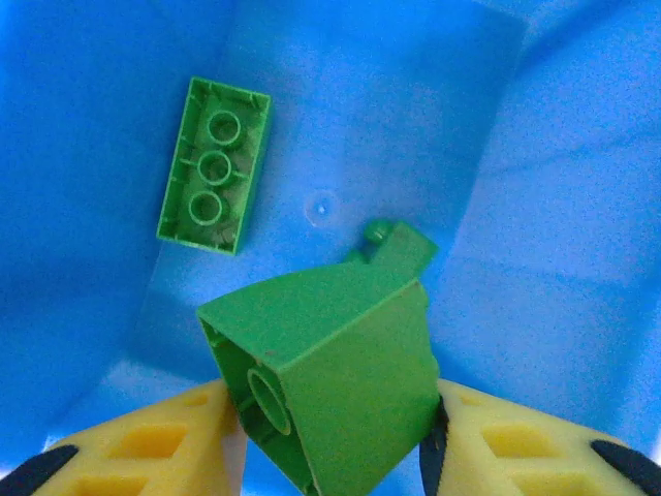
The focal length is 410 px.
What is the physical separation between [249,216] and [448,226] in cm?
9.0

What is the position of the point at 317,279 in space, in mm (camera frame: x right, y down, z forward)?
(-2, 6, 81)

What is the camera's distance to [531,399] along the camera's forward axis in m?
0.115

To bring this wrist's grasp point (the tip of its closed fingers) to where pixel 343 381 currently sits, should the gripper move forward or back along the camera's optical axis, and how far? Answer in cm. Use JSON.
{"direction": "back", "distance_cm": 2.8}

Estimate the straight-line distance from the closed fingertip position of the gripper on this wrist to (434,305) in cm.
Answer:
11.0

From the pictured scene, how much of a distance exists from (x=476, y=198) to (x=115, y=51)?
14.8 cm

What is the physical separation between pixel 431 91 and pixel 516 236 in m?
0.078

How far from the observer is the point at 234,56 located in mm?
176

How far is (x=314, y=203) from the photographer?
0.183 metres

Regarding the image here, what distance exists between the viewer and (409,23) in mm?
179

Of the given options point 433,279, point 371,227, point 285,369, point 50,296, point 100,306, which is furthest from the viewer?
point 433,279

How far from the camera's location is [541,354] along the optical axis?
0.381 ft

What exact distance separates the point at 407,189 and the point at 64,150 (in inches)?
5.23

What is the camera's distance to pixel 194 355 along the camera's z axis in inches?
7.25

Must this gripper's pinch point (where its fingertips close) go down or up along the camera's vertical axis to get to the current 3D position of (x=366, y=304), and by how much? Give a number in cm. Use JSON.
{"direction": "up", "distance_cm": 2.6}

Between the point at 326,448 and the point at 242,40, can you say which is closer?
the point at 326,448

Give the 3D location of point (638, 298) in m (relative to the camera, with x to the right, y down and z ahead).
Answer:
(0.071, 0.011, 0.091)

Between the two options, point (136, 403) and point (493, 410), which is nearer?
point (493, 410)

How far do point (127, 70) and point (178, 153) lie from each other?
4.5cm

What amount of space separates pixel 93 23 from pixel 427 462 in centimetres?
12.1

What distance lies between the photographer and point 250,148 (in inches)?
6.46

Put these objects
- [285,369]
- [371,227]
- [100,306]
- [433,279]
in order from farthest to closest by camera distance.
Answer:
[433,279] → [371,227] → [100,306] → [285,369]

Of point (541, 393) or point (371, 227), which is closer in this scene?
point (541, 393)

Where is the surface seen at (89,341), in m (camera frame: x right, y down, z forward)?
(-0.085, 0.033, 0.144)

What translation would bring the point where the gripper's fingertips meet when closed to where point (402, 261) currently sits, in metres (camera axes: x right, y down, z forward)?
(0.028, -0.030, 0.063)

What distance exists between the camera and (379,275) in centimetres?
7.7

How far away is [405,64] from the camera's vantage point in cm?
18.0
